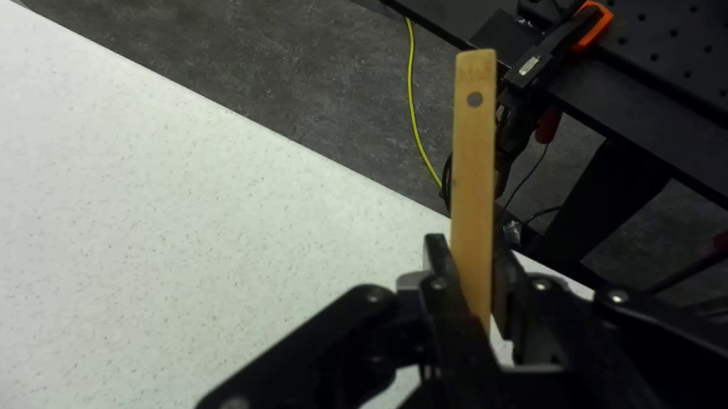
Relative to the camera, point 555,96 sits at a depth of 343 mm.
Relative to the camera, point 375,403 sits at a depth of 273 mm.
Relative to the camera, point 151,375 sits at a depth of 308 mm.
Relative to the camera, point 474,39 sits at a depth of 379 mm.
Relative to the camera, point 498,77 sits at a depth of 363 mm.
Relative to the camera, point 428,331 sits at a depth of 104 mm.
